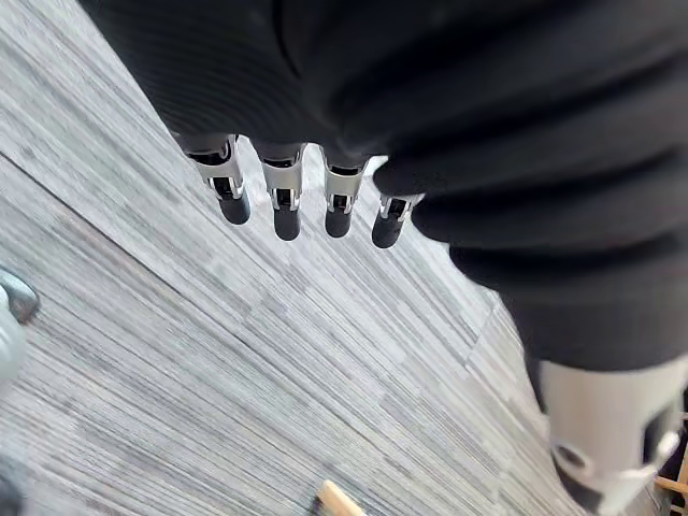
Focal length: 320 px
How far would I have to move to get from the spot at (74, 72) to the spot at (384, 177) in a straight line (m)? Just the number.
0.589
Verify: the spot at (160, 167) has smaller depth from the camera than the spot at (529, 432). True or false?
true
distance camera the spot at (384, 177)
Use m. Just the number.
0.075
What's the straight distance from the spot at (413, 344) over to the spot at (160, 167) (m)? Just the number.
0.622
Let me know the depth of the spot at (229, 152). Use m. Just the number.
0.120
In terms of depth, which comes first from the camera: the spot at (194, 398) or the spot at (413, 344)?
spot at (194, 398)
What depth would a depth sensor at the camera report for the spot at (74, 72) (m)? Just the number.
0.441
